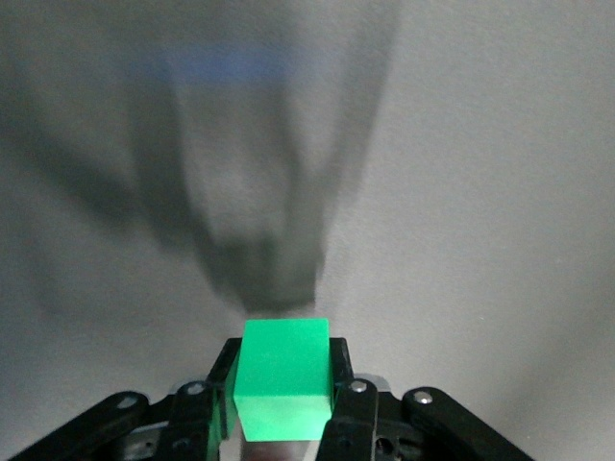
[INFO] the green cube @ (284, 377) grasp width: 3.4 cm
